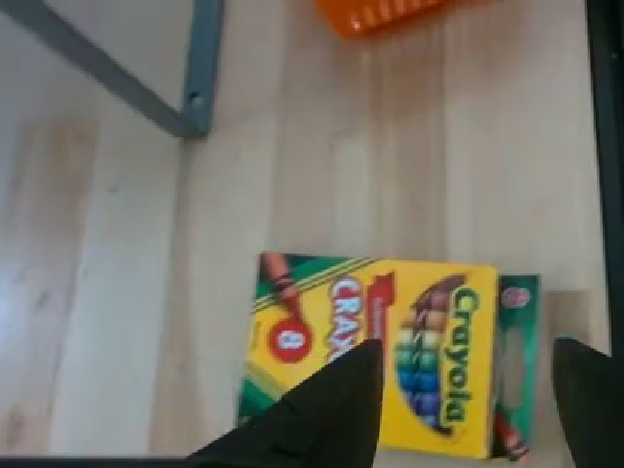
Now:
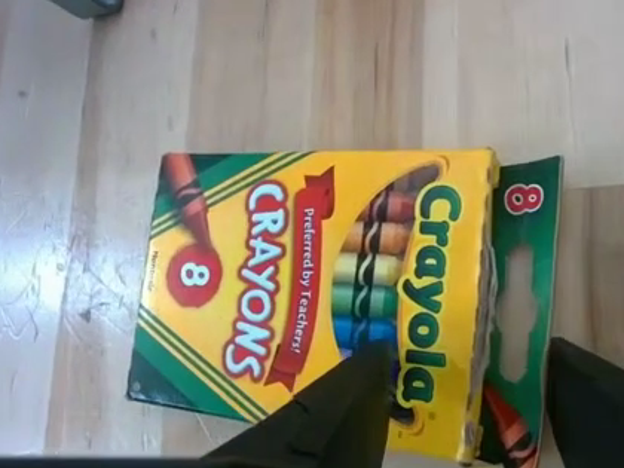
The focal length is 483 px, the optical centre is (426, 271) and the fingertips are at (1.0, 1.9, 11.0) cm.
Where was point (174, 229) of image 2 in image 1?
[273, 307]
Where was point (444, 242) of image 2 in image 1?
[469, 323]
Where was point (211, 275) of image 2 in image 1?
[305, 341]
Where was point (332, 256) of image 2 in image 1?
[394, 330]
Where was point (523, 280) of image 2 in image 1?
[517, 347]
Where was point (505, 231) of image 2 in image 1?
[504, 315]
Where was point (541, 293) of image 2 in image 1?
[528, 358]
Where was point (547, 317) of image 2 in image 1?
[533, 373]
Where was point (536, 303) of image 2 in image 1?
[525, 364]
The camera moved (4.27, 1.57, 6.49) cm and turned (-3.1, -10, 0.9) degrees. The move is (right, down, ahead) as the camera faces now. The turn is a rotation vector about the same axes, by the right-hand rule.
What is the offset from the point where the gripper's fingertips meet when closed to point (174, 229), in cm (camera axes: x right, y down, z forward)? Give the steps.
In image 1: (273, 307)
Lens distortion: small
Without the rotation = (273, 307) rotated by (3.1, 10, -0.9) degrees = (362, 282)
Disparity in x = 362 - 174 = 188 px
Pixels from centre = 362 - 426 = -64 px
Depth = (focal length * move right - pixels from centre * move ahead) / disparity = (483 * 4.27 - (-64) * 6.49) / 188 = (2062.41 - (-415.36)) / 188 = 2477.77 / 188 = 13.2 cm
Right of the camera = (x - centre x) * depth / focal length = (174 - 426) * 13.2 / 483 = -6.9 cm
Down from the camera = (y - centre y) * depth / focal length = (229 - 271) * 13.2 / 483 = -1.1 cm
Offset = (right, down, depth) - fingertips = (-6.9, -1.1, 13.2) - (1.0, 1.9, 11.0) = (-7.9, -3.0, 2.2) cm
Would closing now pinch that exact spot? no
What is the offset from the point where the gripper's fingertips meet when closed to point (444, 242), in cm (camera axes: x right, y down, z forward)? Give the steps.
In image 1: (469, 323)
Lens distortion: small
Without the rotation = (469, 323) rotated by (3.1, 10, -0.9) degrees = (556, 296)
Disparity in x = 556 - 444 = 112 px
Pixels from centre = 556 - 426 = 130 px
Depth = (focal length * move right - pixels from centre * move ahead) / disparity = (483 * 4.27 - 130 * 6.49) / 112 = (2062.41 - 843.7) / 112 = 1218.71 / 112 = 10.9 cm
Right of the camera = (x - centre x) * depth / focal length = (444 - 426) * 10.9 / 483 = 0.4 cm
Down from the camera = (y - centre y) * depth / focal length = (242 - 271) * 10.9 / 483 = -0.7 cm
Offset = (right, down, depth) - fingertips = (0.4, -0.7, 10.9) - (1.0, 1.9, 11.0) = (-0.6, -2.6, -0.1) cm
Would closing now pinch that exact spot? no
